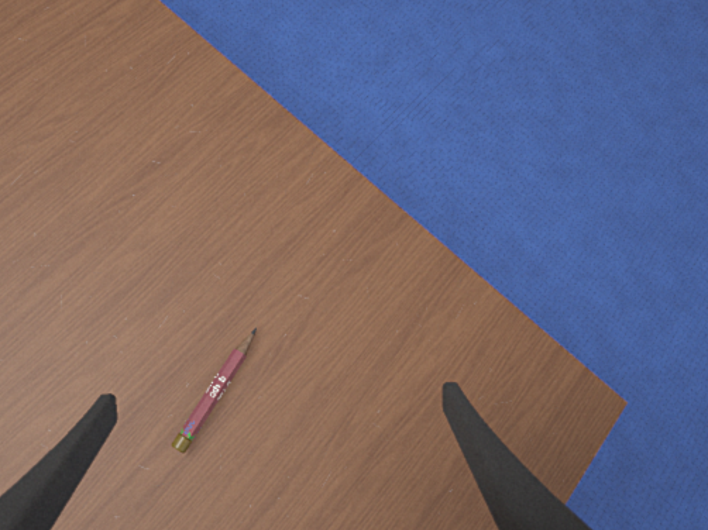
For alignment with the point at (x=319, y=432), how should the TCP move across and up or down in its own frame? Give it in meters.
=> Right by 0.02 m, down by 0.14 m.
Advance the TCP 0.4 m along its approach direction: would it remain short of the pencil seen at (x=212, y=395)? (yes/no)
=> No.
To aim the TCP right at the point at (x=98, y=96), is that up or down in the image?
=> Up.
How far does the hand have to reach forward to get level with the point at (x=98, y=96)? Give it in meters.
=> 0.34 m.
